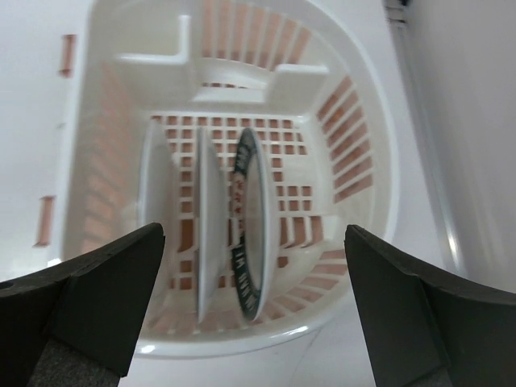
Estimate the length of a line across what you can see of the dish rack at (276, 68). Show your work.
Real size ≈ 31.3 cm
Opposite edges: (62, 178), (392, 178)
Size in pixels = 392 - 62 = 330 px
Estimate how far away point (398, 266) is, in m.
0.092
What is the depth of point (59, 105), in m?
0.450
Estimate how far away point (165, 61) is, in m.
0.381
